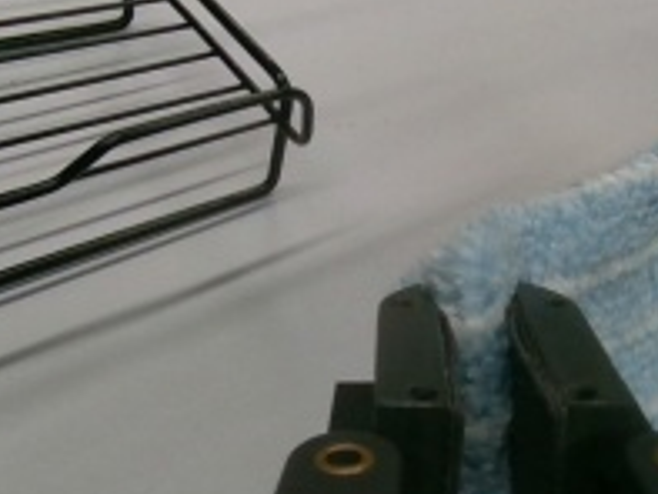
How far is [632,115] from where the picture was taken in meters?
0.325

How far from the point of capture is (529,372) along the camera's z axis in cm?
8.2

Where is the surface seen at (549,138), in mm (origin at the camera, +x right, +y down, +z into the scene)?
(93, -46, 302)

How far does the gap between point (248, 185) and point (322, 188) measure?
2.5 centimetres

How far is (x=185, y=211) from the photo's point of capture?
23.6cm

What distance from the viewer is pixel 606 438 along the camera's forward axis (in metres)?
0.070

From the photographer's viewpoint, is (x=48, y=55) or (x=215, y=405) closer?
(x=215, y=405)

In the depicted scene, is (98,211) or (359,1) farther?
(359,1)

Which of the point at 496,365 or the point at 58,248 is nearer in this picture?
the point at 496,365

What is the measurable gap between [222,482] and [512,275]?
108 millimetres

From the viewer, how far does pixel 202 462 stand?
0.181 m

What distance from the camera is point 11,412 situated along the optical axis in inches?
7.23

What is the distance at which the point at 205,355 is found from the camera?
0.203 metres

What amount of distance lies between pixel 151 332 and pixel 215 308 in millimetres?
19

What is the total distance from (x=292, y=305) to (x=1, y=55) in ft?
0.492

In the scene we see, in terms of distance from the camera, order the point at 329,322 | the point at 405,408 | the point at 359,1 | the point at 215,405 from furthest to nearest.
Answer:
the point at 359,1, the point at 329,322, the point at 215,405, the point at 405,408

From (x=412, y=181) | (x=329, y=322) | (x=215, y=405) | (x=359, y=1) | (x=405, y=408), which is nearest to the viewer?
(x=405, y=408)

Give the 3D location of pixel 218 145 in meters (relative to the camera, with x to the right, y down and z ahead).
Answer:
(-0.038, -0.036, 0.264)

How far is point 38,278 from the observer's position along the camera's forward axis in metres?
0.213

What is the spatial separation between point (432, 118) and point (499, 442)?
0.223m

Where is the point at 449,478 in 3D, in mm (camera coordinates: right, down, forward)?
(13, 25, 75)

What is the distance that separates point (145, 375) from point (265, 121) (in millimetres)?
115

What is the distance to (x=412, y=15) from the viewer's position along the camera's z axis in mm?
353
